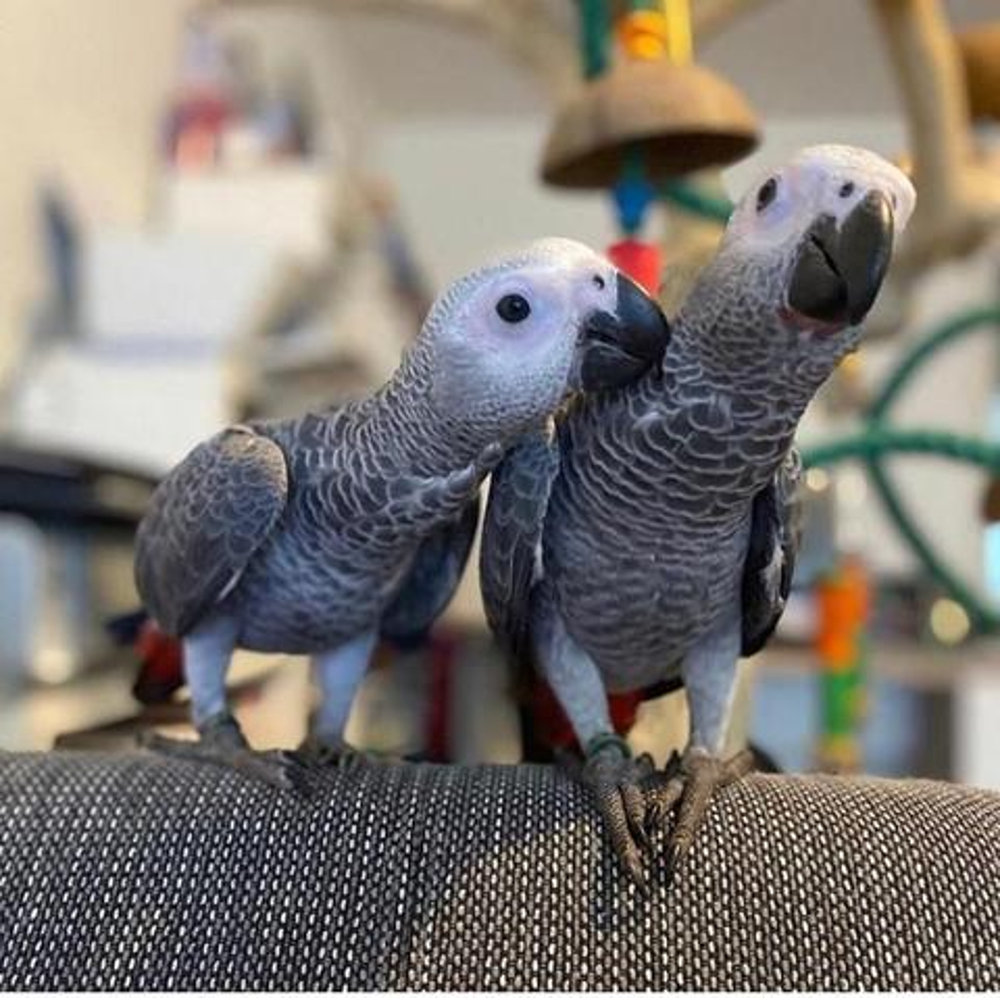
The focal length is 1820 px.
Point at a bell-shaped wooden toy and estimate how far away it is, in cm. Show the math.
Pixel: (648, 117)
Endpoints: (548, 140), (744, 98)
Apparent size = sqrt((744 - 548)^2 + (140 - 98)^2) = 200 px
Physical size ≈ 8.2 cm
Distance = focal length * physical size / apparent size = 1820 * 8.2 / 200 = 74.6 cm
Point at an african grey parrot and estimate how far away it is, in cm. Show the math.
Pixel: (688, 484)
Endpoints: (613, 840), (832, 146)
Apparent size = sqrt((832 - 613)^2 + (840 - 146)^2) = 728 px
Physical size ≈ 25.5 cm
Distance = focal length * physical size / apparent size = 1820 * 25.5 / 728 = 63.8 cm
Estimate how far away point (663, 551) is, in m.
0.645
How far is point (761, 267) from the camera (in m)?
0.596
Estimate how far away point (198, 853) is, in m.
0.609
